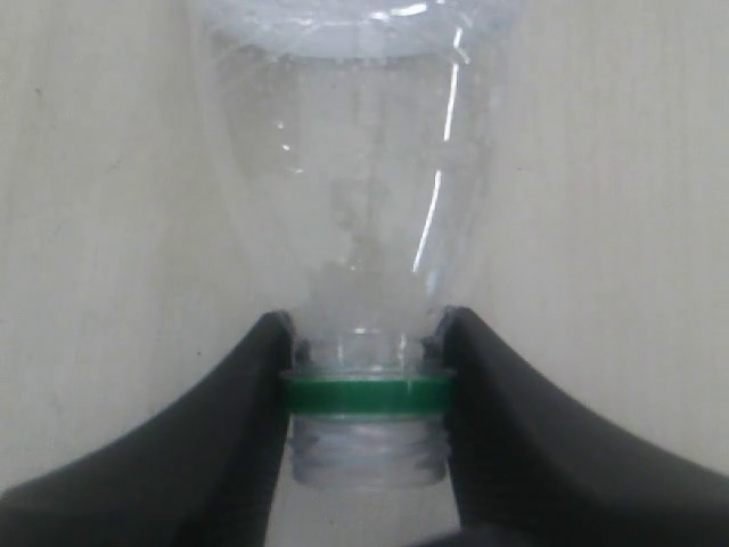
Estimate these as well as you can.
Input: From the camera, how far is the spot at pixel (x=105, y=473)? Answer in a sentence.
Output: From where the picture was taken, the spot at pixel (x=105, y=473) is about 6.5 centimetres away.
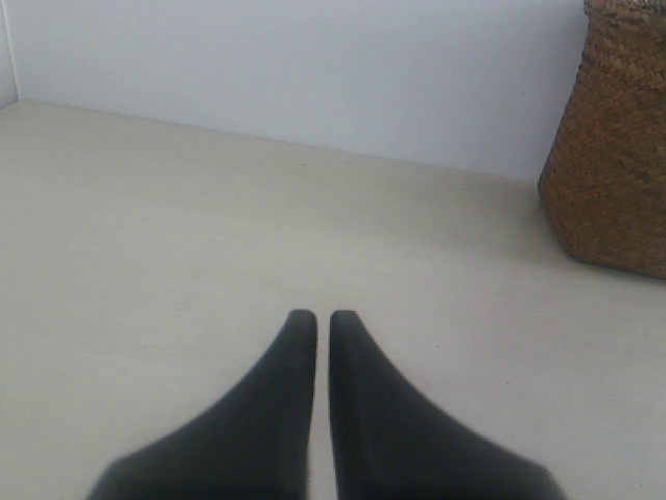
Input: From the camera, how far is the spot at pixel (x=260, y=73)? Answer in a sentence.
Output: From where the picture was taken, the spot at pixel (x=260, y=73) is about 63.7 centimetres away.
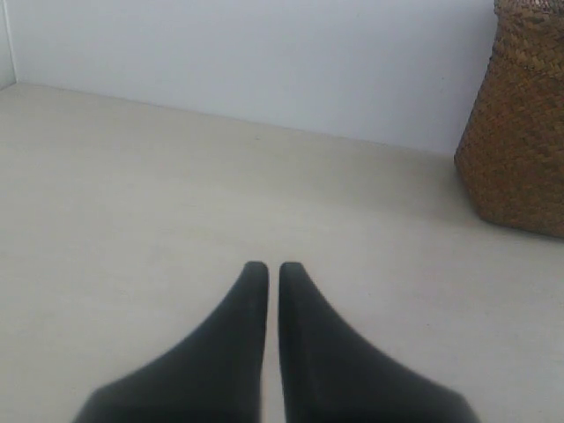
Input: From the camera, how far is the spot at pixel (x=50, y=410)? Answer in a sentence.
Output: From where the picture was taken, the spot at pixel (x=50, y=410) is about 27.1 centimetres away.
